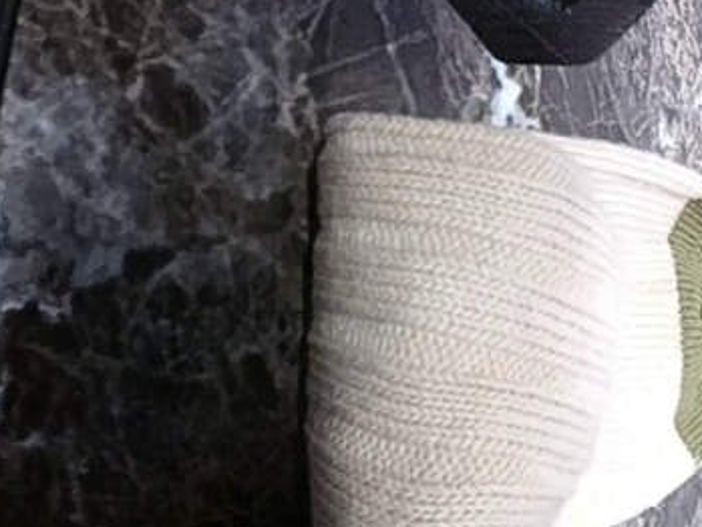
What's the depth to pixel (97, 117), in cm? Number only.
8.5
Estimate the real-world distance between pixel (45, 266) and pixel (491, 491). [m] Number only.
0.060
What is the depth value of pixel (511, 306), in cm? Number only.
7.8
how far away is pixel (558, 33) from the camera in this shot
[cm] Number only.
8.2
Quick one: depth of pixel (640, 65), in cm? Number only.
14.8
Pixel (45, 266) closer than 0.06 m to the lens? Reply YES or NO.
NO
